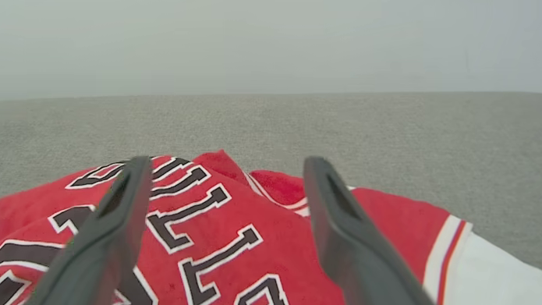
**Find the distance between pixel x=101, y=129 and the camera.
(A) 0.682m
(B) 0.423m
(C) 1.100m**
(B)

**Distance of pixel x=494, y=285 relative to pixel x=125, y=18?
(A) 1.039m
(B) 0.594m**
(B)

**Can you tell how far pixel x=494, y=285 is from the camera?
(A) 0.247m
(B) 0.138m**
(A)

**Could you estimate how far pixel x=121, y=217 is from the camera?
(A) 0.029m
(B) 0.081m
(C) 0.049m**
(B)

**How far off is pixel x=485, y=33 from whoever took this picture?
(A) 0.190m
(B) 0.597m
(C) 0.408m
(D) 0.278m**
(B)

**How far is pixel x=166, y=57 from where the picture was taken?
(A) 0.634m
(B) 1.140m**
(A)

**Which is at a greater distance from the camera, pixel x=322, y=227 or pixel x=125, y=18?
(A) pixel x=322, y=227
(B) pixel x=125, y=18**
(B)

